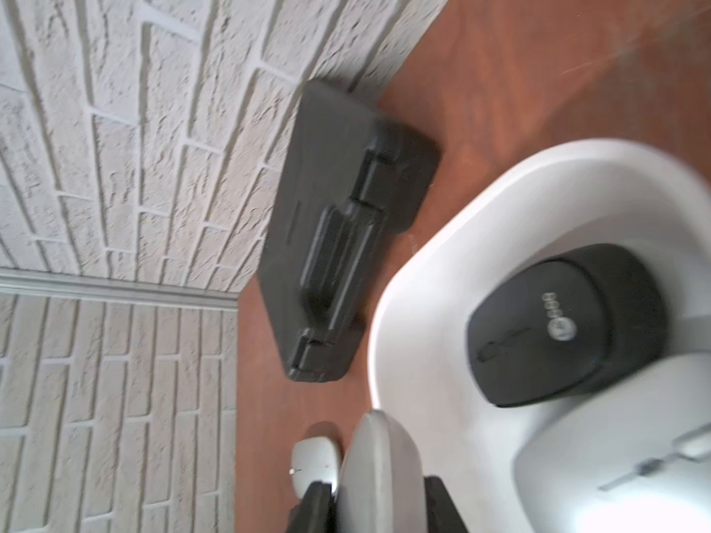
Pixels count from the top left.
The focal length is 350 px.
In pixel coordinates where y counts downward from the top row, which of the black mouse or the scroll wheel has the larger y value?
The scroll wheel
Which side of centre, right or left, is the only one the scroll wheel is present in?
Right
If the wrist camera were rolled a full turn about its viewing axis before the shot, which side of the black mouse would the scroll wheel appear on, right or left?
Right
